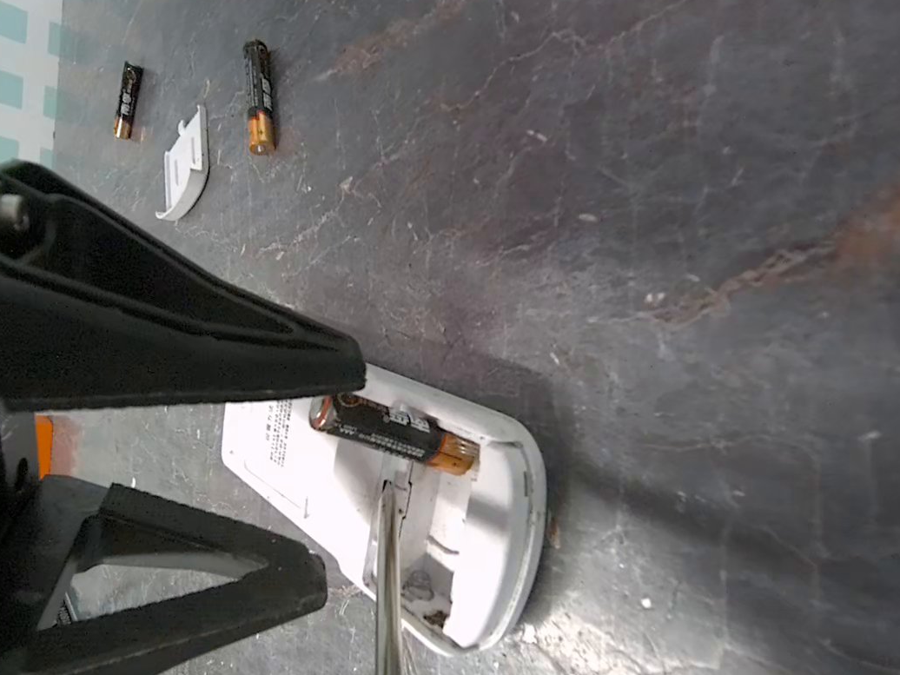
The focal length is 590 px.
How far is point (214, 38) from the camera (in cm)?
28.9
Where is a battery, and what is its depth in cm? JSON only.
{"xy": [262, 102], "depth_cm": 23.6}
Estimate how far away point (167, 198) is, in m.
0.323
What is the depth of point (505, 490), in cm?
12.9
